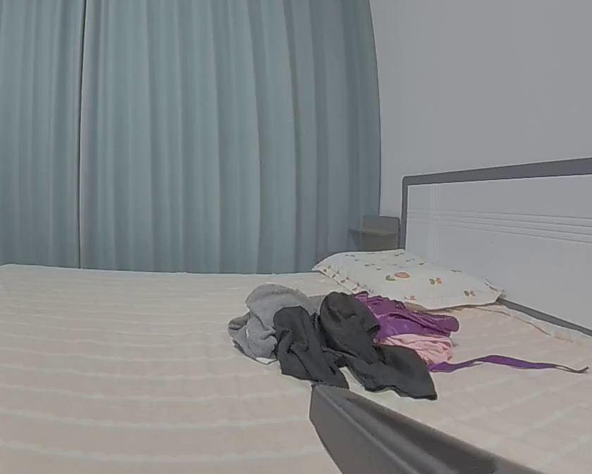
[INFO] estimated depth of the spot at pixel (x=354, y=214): 219 centimetres
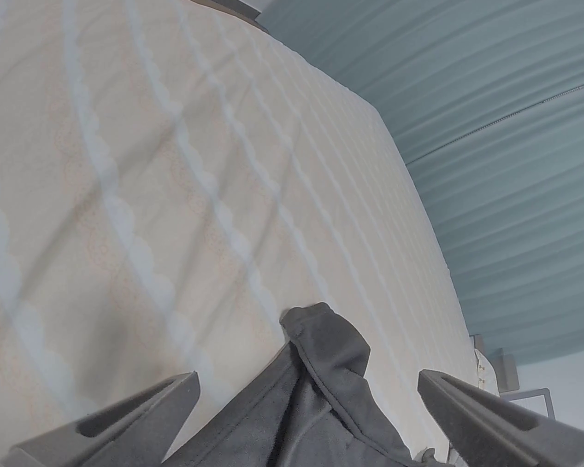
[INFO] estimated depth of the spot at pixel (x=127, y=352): 11 centimetres
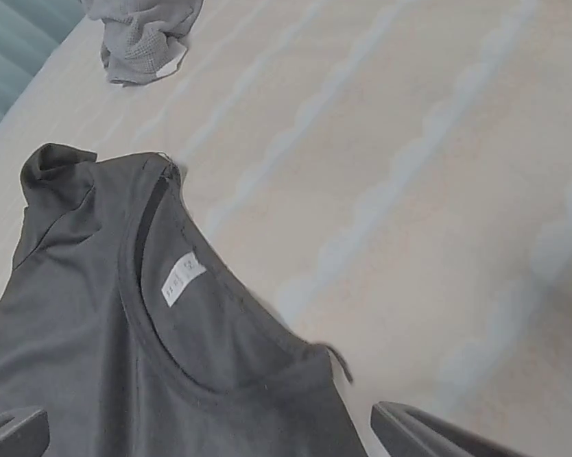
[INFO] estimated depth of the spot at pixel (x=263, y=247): 19 centimetres
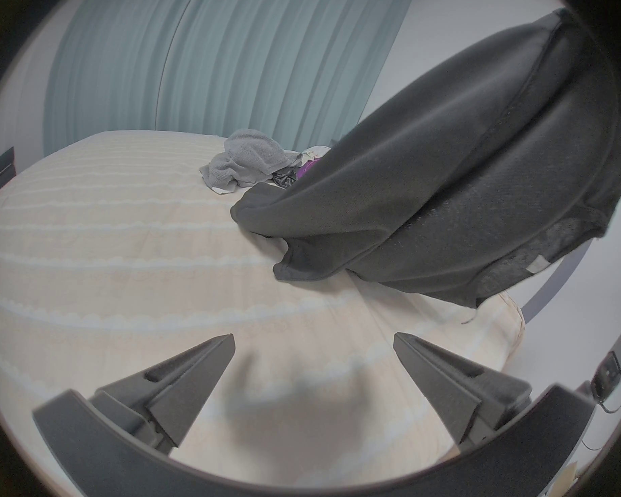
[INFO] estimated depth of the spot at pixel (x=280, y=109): 118 centimetres
